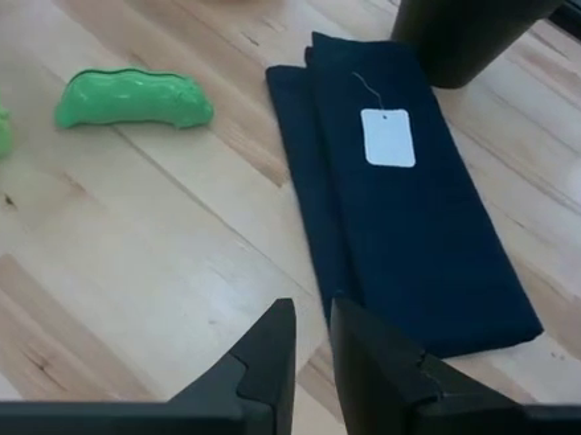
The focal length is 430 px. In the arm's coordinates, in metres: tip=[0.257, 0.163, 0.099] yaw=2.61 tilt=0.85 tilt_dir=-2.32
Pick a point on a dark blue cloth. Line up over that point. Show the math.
Dark blue cloth: pixel (404, 198)
Going straight down, the gripper lands at: (237, 384)
Error right in the picture ≈ 0.104 m
Error up in the picture ≈ 0.121 m
Picture right, in the arm's axes = (cos(yaw), sin(yaw)) = (cos(2.61), sin(2.61)) = (-0.862, 0.507)
Picture up, in the arm's axes = (-sin(yaw), cos(yaw)) = (-0.507, -0.862)
Move = error right · picture right + error up · picture up = 0.104 · (-0.862, 0.507) + 0.121 · (-0.507, -0.862) = (-0.151, -0.052) m
New position = tip + move = (0.257, 0.163) + (-0.151, -0.052) = (0.106, 0.111) m
Distance to move = √((-0.151)² + (-0.052)²) = 0.160 m
Lined up before the move (within 0.02 m)? 0.160 ≥ 0.02, so no
